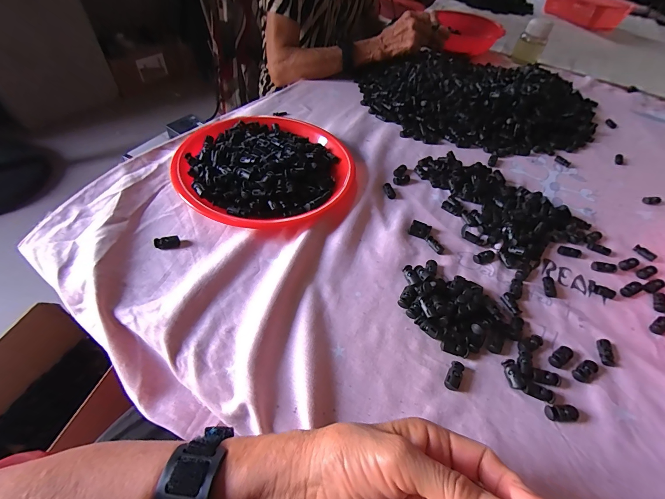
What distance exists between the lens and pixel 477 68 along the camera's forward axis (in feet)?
2.419

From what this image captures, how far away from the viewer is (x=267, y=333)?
30.5 centimetres

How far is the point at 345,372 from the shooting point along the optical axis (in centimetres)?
30.1

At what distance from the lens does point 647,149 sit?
625mm

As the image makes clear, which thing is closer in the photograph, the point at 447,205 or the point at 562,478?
the point at 562,478

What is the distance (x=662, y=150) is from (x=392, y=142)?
22.56 inches

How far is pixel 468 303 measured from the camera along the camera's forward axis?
33.5 centimetres

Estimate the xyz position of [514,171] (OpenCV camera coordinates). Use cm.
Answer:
(32.2, -13.8, 53.8)

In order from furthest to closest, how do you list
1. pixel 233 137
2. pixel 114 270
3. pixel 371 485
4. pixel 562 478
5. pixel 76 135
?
pixel 76 135, pixel 233 137, pixel 114 270, pixel 562 478, pixel 371 485

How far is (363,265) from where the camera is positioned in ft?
1.261

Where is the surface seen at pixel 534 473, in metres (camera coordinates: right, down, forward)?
(0.175, 0.194, 0.263)

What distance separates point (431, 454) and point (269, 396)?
0.470ft

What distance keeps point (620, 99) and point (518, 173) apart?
502 millimetres

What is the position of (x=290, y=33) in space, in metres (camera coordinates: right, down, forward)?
(-0.088, -0.453, 0.638)

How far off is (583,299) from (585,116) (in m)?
0.483

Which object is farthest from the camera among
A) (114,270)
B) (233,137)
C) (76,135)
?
(76,135)

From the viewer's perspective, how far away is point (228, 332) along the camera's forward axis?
31.3 centimetres

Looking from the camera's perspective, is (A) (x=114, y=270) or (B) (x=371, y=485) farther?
(A) (x=114, y=270)

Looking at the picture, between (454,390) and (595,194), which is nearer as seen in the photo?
(454,390)

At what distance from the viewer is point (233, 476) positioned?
19.7 cm

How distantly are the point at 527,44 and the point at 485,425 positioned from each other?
0.995 meters

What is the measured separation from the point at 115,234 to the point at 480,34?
0.997 meters

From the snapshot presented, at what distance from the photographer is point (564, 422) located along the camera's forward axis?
0.950ft
